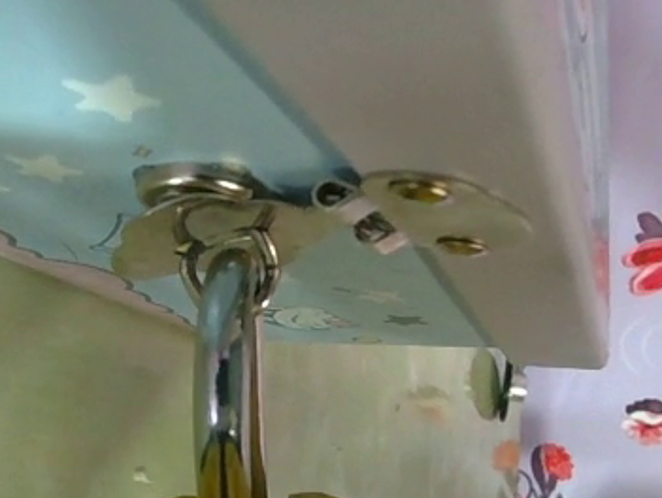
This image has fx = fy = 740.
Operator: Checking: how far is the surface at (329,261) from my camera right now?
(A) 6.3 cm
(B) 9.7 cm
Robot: B
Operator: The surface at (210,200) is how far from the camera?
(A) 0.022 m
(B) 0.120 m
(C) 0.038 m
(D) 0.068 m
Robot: D
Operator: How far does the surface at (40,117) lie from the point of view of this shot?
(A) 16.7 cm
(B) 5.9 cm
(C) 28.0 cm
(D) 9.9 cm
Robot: B
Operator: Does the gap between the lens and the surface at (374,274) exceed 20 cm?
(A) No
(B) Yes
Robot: A
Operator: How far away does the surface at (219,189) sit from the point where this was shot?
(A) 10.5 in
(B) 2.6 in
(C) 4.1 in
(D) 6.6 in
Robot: B
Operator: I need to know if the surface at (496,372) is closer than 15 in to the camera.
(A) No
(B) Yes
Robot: A
